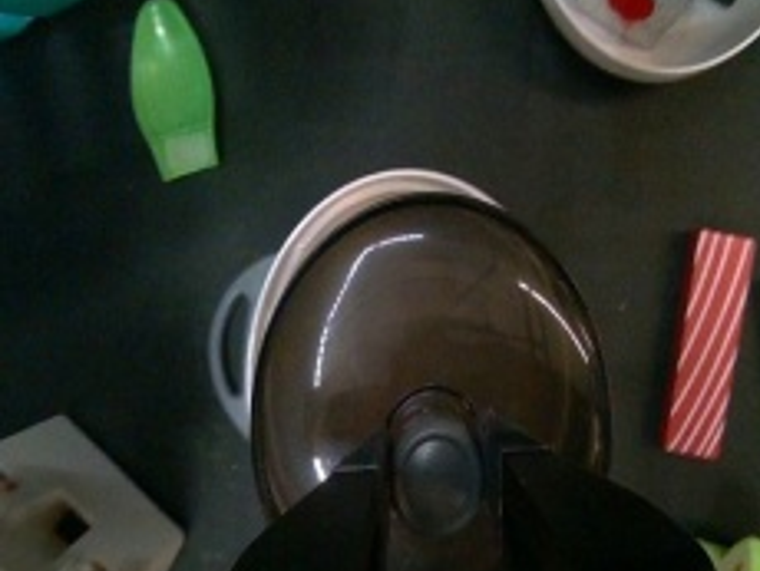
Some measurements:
The red striped block — how wide is it in reality in cm? Digits only.
2.6
How far does the white bowl seen at (705, 34) lie from the point of view of this shot in cm? Digits only.
21.7
